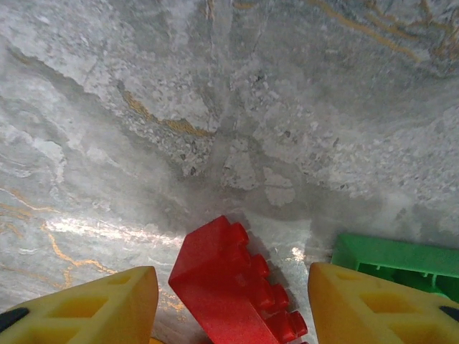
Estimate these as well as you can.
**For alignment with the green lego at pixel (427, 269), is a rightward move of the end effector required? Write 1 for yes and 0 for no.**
1

